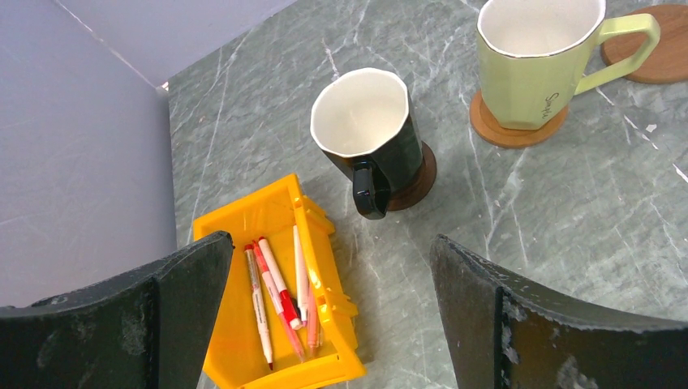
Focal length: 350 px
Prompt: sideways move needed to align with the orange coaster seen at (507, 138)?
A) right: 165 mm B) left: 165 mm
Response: A)

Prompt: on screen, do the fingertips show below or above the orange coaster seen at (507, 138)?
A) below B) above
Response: A)

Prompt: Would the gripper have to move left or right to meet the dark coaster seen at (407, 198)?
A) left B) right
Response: B)

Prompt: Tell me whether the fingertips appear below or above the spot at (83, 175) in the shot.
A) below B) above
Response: A)

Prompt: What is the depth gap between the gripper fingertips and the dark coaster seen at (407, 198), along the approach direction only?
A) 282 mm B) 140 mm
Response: B)

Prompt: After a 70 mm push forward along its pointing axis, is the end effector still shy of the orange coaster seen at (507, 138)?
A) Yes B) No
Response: A)

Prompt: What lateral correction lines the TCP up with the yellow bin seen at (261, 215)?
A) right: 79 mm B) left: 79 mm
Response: B)

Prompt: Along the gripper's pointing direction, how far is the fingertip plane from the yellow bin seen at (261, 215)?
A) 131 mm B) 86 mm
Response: A)

